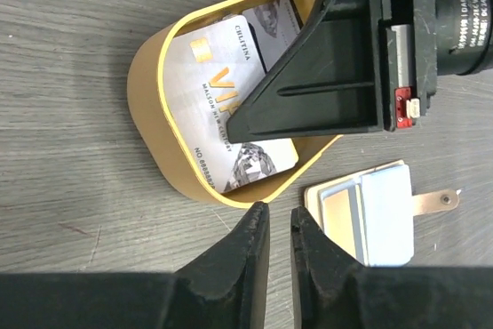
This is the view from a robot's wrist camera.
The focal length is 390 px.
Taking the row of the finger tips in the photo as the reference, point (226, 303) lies below it.
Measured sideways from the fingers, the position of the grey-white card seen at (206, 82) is 39mm left.
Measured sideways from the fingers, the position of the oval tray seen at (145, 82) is 60mm left.
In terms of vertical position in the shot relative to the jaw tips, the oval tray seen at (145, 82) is further up.
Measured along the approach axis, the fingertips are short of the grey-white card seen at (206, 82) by 85mm.
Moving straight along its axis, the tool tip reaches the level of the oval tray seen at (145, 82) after 56mm.
